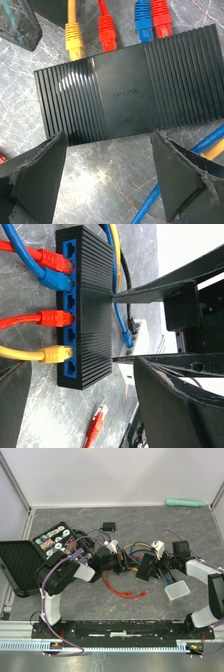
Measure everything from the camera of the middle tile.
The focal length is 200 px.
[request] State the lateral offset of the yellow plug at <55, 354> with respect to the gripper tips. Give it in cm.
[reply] 2.0 to the left
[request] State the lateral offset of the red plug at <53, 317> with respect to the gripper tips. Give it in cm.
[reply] 2.1 to the left
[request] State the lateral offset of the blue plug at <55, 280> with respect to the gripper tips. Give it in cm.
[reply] 1.9 to the left
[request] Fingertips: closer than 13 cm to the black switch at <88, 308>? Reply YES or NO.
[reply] YES
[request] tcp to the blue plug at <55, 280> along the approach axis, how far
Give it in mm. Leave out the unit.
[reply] 50
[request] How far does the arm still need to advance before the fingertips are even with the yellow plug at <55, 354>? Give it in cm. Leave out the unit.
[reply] 0.8
